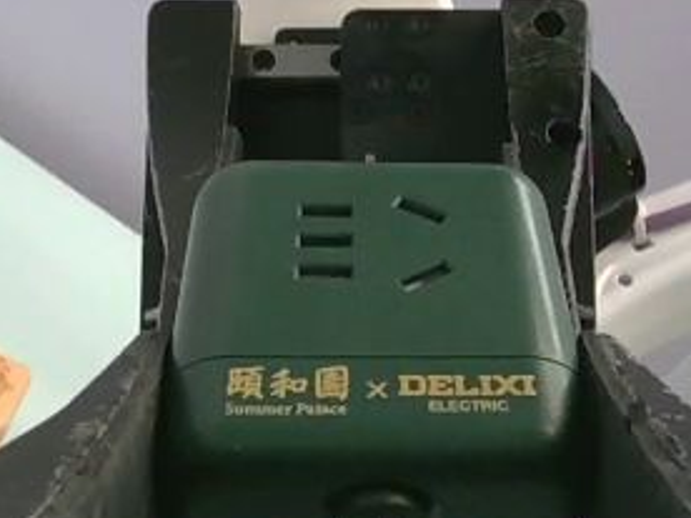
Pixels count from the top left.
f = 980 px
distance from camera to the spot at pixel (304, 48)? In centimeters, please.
approximately 25cm

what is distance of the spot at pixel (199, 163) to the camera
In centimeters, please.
approximately 23cm

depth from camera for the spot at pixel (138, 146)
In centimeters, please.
approximately 89cm

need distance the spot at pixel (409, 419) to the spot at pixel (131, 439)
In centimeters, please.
approximately 3cm

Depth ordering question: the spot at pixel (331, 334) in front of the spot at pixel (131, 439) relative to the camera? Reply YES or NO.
NO

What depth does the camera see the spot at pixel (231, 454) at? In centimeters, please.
approximately 12cm

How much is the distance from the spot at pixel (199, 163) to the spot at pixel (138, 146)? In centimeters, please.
approximately 69cm

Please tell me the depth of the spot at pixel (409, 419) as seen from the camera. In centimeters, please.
approximately 12cm

